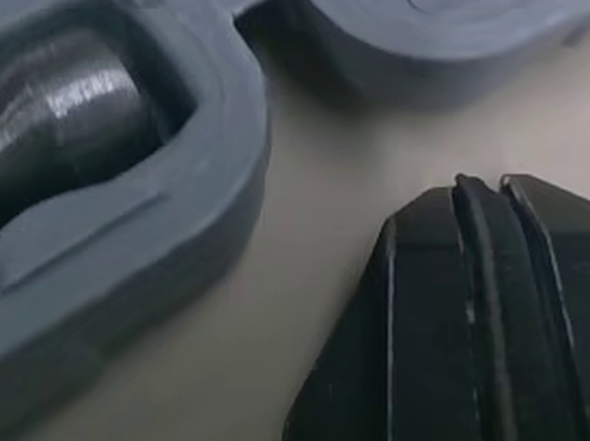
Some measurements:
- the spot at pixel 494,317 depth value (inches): 3
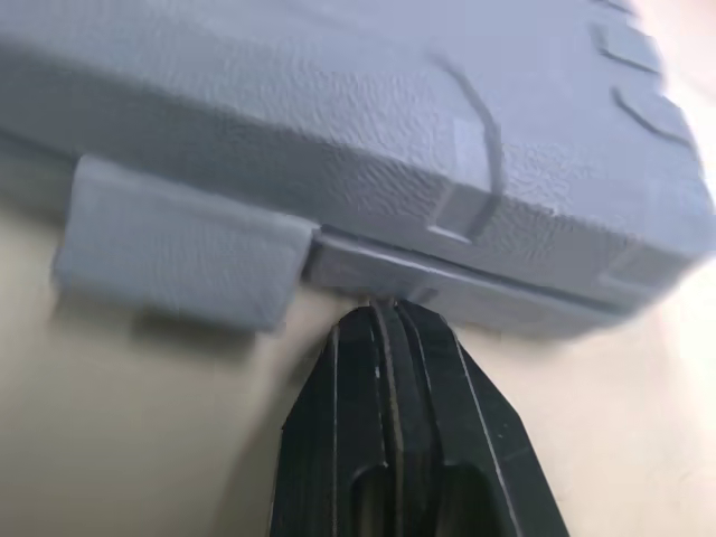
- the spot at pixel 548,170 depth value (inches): 3
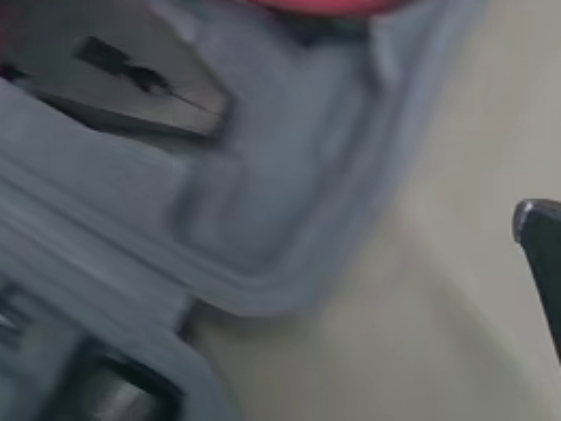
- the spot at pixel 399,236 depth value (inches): 7
